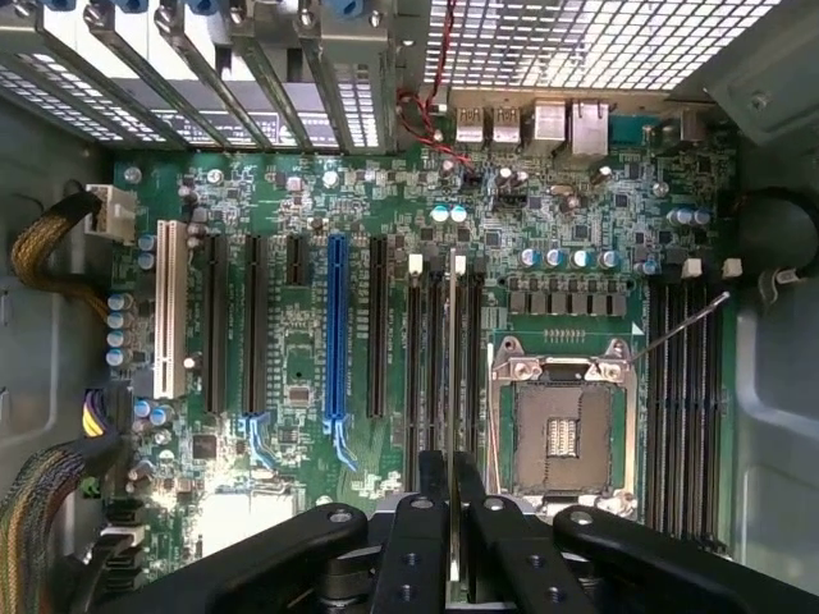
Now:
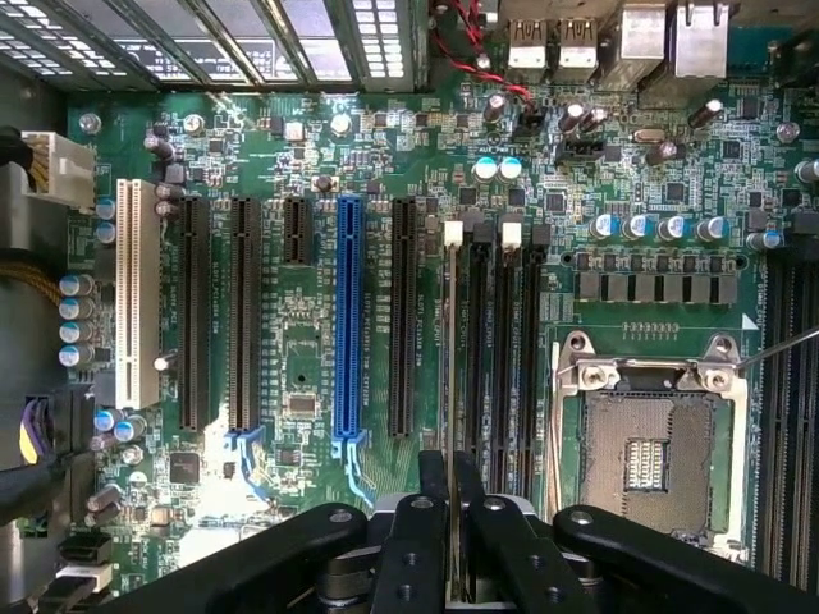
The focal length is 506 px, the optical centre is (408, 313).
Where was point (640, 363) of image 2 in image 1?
[557, 360]
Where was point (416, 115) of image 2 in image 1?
[387, 173]
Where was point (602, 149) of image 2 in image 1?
[526, 200]
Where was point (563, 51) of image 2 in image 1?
[496, 130]
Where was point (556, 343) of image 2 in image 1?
[492, 345]
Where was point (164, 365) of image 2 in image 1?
[192, 364]
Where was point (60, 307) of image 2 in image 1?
[108, 319]
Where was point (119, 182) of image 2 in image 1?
[159, 222]
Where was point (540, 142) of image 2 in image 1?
[481, 194]
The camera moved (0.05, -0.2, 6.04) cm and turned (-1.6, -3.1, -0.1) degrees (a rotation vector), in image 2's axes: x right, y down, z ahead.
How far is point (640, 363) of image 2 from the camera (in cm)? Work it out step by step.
In image 1: (557, 360)
Lens distortion: small
With the camera's turn undone = (557, 360) rotated by (1.6, 3.1, 0.1) degrees = (587, 347)
Parallax in x = 587 - 640 = -53 px
Pixels from centre = 587 - 408 = 179 px
Depth = (focal length · move right - pixels from centre · move ahead) / parallax = (506 · 0.05 - 179 · 6.04) / (-53) = (25.3 - 1081.16) / (-53) = -1055.86 / (-53) = 19.9 cm
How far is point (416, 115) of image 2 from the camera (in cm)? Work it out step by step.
In image 1: (387, 173)
Lens distortion: small
With the camera's turn undone = (387, 173) rotated by (1.6, 3.1, 0.1) degrees = (415, 158)
Parallax in y = 158 - 115 = 43 px
Pixels from centre = 158 - 313 = -155 px
Depth = (focal length · move down - pixels from centre · move ahead) / parallax = (506 · (-0.2) - (-155) · 6.04) / 43 = (-101.2 - (-936.2)) / 43 = 835 / 43 = 19.4 cm
